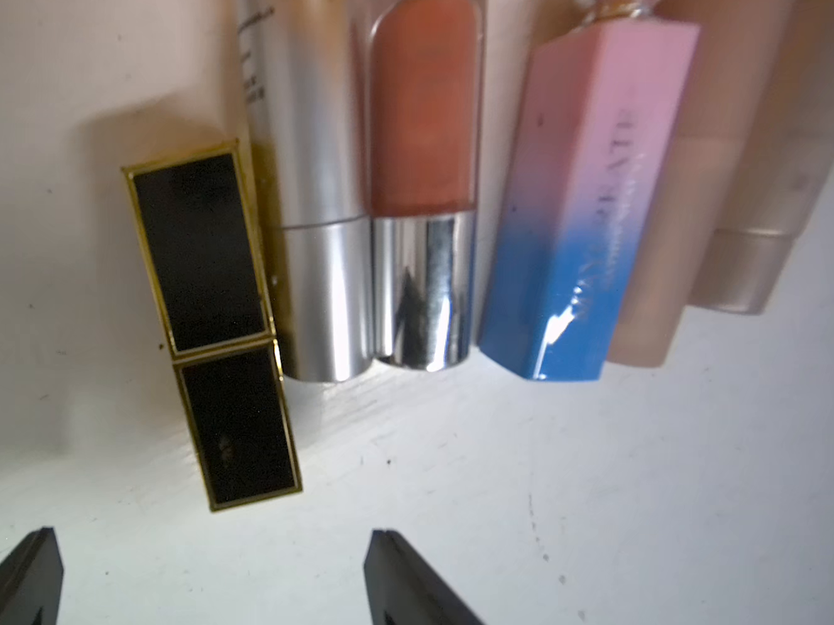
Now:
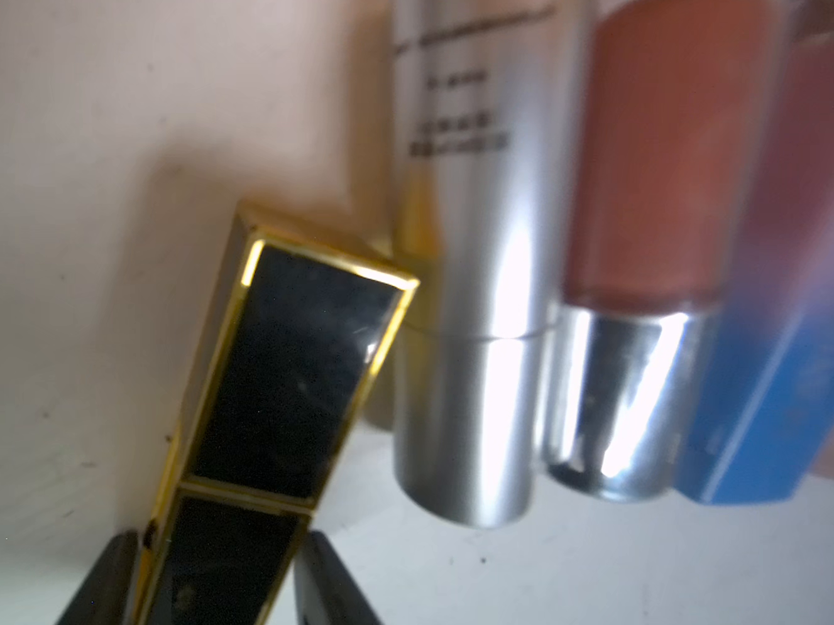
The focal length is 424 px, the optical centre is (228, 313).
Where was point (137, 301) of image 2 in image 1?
[107, 217]
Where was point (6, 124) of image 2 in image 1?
[20, 83]
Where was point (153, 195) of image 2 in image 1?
[120, 137]
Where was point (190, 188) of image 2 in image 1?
[146, 133]
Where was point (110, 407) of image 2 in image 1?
[84, 304]
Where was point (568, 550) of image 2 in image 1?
[457, 454]
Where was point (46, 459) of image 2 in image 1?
[32, 348]
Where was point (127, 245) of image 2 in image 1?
[101, 174]
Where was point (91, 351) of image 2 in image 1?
[71, 256]
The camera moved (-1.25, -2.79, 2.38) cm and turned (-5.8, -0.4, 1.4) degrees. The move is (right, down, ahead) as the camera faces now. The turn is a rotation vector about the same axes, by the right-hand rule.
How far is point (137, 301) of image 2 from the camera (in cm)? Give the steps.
Same point in image 1: (107, 217)
Lens distortion: small
Without the rotation = (107, 217) rotated by (5.8, 0.4, -1.4) degrees = (104, 174)
Disparity in y = 174 - 301 = -127 px
Pixels from centre = 174 - 313 = -139 px
Depth = (focal length * move down - pixels from centre * move ahead) / disparity = (424 * (-2.79) - (-139) * 2.38) / (-127) = (-1182.96 - (-330.82)) / (-127) = -852.14 / (-127) = 6.7 cm
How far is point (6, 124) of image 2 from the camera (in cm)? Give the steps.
Same point in image 1: (20, 83)
Lens distortion: small, but non-square pixels can throw off triangulation
Depth ≈ 6.1 cm
